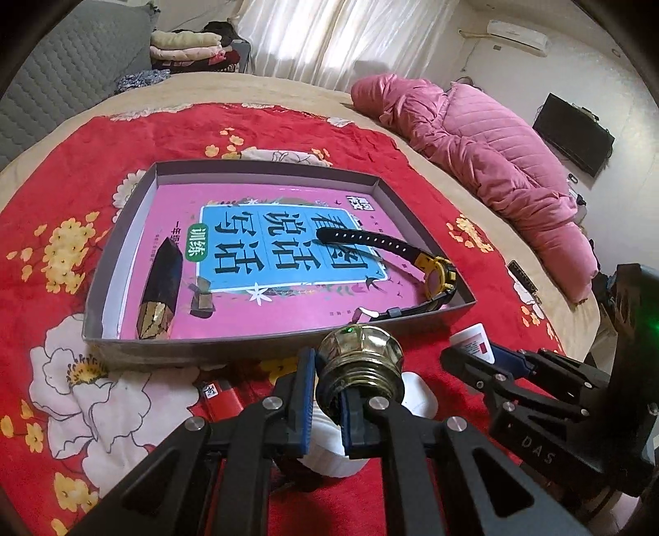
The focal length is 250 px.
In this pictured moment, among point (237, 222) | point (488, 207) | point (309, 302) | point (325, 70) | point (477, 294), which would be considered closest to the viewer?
point (309, 302)

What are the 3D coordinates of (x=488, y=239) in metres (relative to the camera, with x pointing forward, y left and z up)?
(0.416, -0.316, 0.096)

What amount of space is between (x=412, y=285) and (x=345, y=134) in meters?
0.47

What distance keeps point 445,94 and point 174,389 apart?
4.131 feet

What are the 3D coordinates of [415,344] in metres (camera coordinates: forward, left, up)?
(0.205, -0.076, -0.048)

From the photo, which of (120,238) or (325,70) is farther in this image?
(325,70)

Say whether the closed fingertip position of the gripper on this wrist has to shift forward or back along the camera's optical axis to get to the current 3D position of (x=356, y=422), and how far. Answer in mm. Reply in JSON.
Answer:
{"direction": "back", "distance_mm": 60}

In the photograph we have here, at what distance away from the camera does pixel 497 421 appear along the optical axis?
0.09m

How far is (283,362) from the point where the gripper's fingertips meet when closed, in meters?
0.05

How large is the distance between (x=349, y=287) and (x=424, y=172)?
21.25 inches

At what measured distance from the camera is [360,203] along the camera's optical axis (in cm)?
32.0

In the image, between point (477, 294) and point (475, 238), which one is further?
point (475, 238)

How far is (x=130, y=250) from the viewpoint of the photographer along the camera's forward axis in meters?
0.16

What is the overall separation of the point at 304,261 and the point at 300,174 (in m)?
0.14

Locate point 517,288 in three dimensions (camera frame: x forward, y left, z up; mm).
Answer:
(327, -310, 0)

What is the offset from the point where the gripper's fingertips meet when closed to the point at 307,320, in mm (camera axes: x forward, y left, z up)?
(51, 14, 12)

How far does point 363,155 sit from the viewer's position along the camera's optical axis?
1.528 ft

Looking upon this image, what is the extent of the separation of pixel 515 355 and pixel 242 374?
0.19 meters

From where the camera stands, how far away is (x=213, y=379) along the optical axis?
0.461ft

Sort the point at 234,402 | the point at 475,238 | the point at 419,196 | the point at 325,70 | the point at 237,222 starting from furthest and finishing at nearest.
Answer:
the point at 325,70
the point at 419,196
the point at 475,238
the point at 237,222
the point at 234,402

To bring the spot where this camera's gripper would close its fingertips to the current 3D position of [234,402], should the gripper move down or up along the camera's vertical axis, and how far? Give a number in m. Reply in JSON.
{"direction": "down", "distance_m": 0.033}

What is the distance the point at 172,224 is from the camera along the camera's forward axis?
0.20 meters

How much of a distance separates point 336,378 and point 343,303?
111 mm

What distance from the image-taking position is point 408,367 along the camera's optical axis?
188mm

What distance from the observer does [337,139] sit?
500mm

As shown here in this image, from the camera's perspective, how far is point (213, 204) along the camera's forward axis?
0.23 m

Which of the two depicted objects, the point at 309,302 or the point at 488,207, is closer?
the point at 309,302
